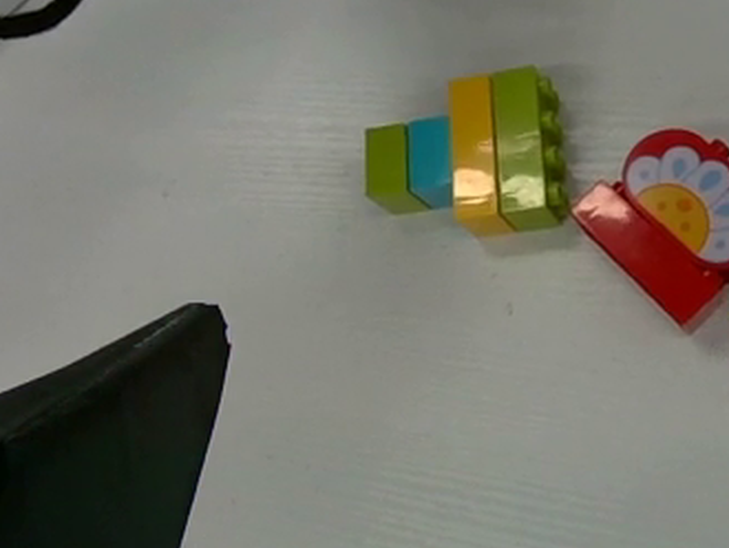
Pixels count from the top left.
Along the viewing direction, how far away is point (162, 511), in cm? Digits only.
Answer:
13.1
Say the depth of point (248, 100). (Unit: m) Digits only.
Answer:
0.449
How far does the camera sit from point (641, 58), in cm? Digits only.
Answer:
36.6
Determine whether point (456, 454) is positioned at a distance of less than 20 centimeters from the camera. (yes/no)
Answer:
No.
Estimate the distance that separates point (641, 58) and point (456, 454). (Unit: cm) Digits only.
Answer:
18.9
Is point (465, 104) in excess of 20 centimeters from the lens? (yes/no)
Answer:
Yes.
